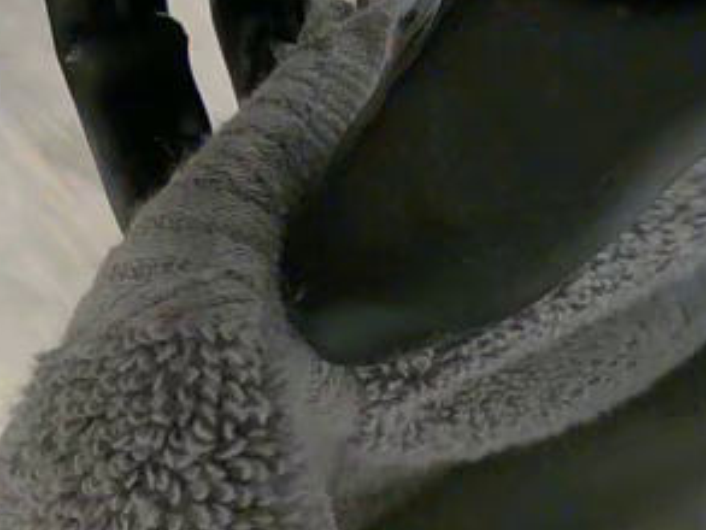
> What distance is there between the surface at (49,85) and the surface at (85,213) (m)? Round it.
about 0.09m
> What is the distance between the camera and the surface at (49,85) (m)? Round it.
about 0.64m
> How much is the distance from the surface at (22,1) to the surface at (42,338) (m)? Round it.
about 0.22m
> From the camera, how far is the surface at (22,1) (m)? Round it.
about 0.63m
